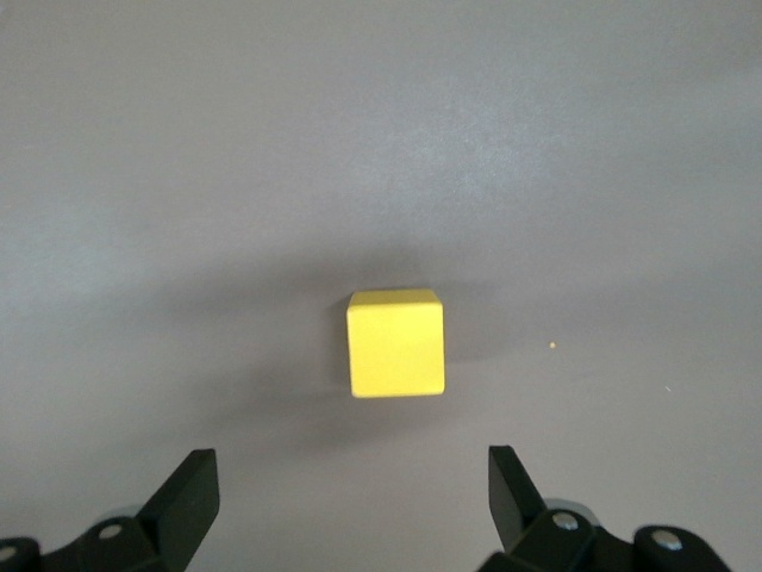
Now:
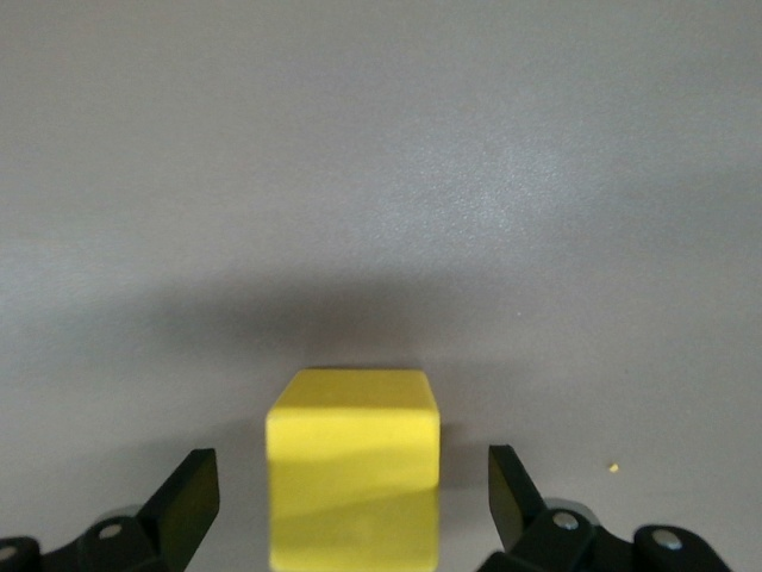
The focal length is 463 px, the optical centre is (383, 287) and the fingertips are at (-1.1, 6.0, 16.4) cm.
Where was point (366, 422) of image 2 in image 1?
[401, 310]
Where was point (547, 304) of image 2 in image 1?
[508, 244]
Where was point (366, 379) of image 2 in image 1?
[396, 293]
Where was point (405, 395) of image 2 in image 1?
[422, 297]
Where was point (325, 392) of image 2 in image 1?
[376, 298]
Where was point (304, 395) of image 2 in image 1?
[365, 300]
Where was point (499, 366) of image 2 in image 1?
[478, 284]
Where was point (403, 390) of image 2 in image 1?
[421, 295]
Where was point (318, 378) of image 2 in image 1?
[369, 293]
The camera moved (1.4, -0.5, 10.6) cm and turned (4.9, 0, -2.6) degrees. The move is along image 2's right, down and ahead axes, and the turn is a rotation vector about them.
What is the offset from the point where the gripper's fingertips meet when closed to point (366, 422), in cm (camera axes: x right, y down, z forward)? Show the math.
In image 1: (401, 310)
Lens distortion: small
Without the rotation = (401, 310) rotated by (-4.9, 0, 2.6) degrees = (399, 351)
Parallax in y = 351 - 422 = -71 px
Pixels from centre = 351 - 287 = 64 px
Depth = (focal length * move down - pixels from centre * move ahead) / parallax = (463 * (-0.5) - 64 * 10.6) / (-71) = (-231.5 - 678.4) / (-71) = -909.9 / (-71) = 12.8 cm
Right of the camera = (x - centre x) * depth / focal length = (366 - 383) * 12.8 / 463 = -0.5 cm
Down from the camera = (y - centre y) * depth / focal length = (422 - 287) * 12.8 / 463 = 3.7 cm
Offset = (right, down, depth) - fingertips = (-0.5, 3.7, 12.8) - (-1.1, 6.0, 16.4) = (0.6, -2.3, -3.6) cm
Between the fingers? no
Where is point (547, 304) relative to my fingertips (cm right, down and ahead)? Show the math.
In image 1: (508, 244)
Lens distortion: small
Without the rotation = (508, 244) rotated by (-4.9, 0, 2.6) degrees = (508, 289)
Parallax in x = 508 - 547 = -39 px
Pixels from centre = 508 - 383 = 125 px
Depth = (focal length * move right - pixels from centre * move ahead) / parallax = (463 * 1.4 - 125 * 10.6) / (-39) = (648.2 - 1325) / (-39) = -676.8 / (-39) = 17.4 cm
Right of the camera = (x - centre x) * depth / focal length = (547 - 383) * 17.4 / 463 = 6.2 cm
Down from the camera = (y - centre y) * depth / focal length = (304 - 287) * 17.4 / 463 = 0.6 cm
Offset = (right, down, depth) - fingertips = (6.2, 0.6, 17.4) - (-1.1, 6.0, 16.4) = (7.3, -5.4, 1.0) cm
Between the fingers? no
